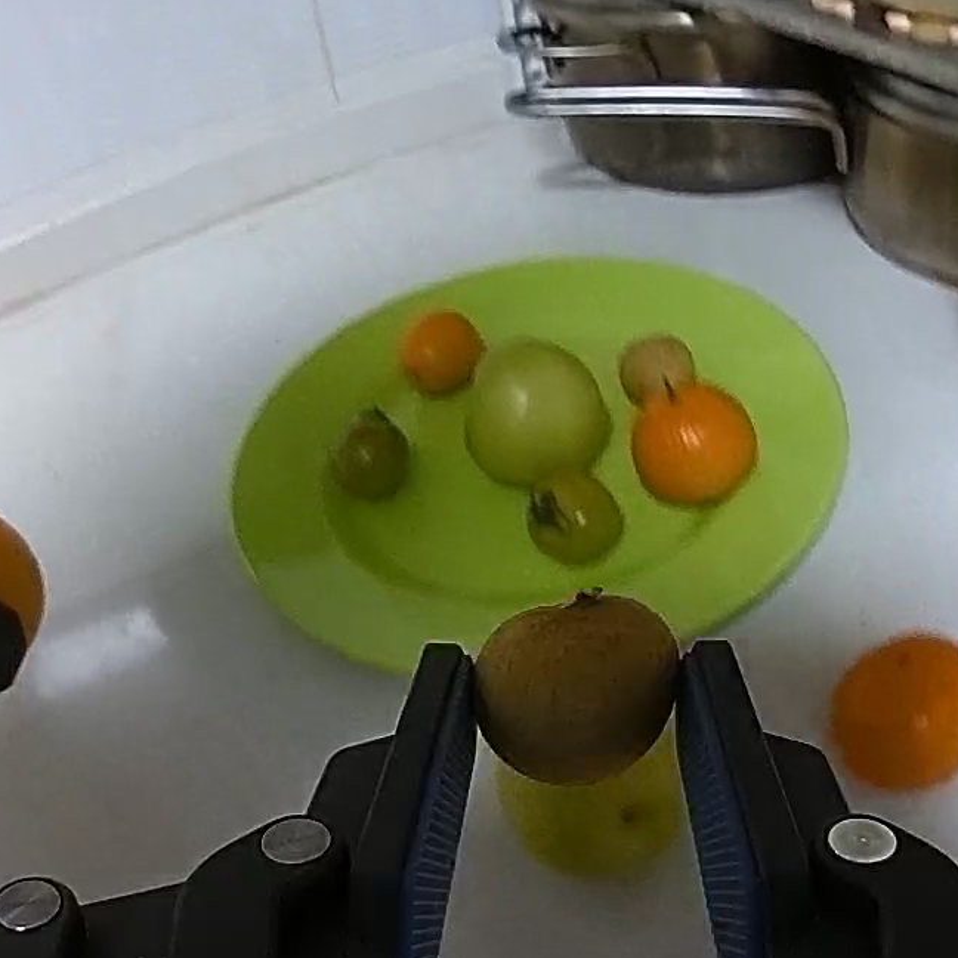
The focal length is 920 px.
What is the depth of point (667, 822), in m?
0.194
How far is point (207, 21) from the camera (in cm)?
48.7
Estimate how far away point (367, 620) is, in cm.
26.6
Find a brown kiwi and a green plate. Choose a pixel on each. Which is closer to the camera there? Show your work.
Brown kiwi: pixel (581, 676), depth ≈ 11.0 cm
Green plate: pixel (433, 564), depth ≈ 29.6 cm
Comparison: 11.0 < 29.6
Answer: brown kiwi
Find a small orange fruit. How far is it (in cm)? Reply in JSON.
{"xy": [911, 710], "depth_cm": 20.2}
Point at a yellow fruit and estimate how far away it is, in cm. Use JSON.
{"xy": [606, 830], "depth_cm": 18.7}
